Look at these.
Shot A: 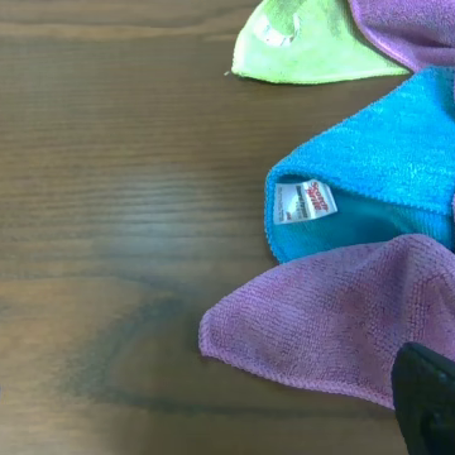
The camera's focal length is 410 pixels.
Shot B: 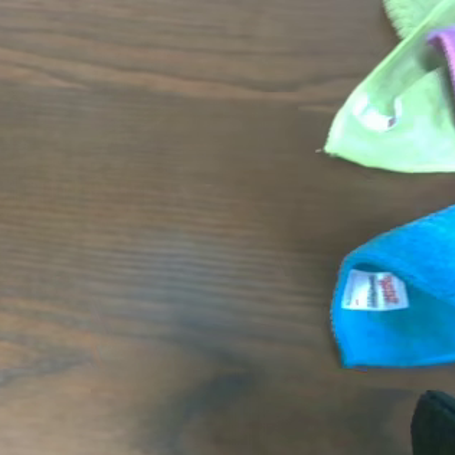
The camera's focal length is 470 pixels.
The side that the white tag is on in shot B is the right.
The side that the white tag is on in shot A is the right.
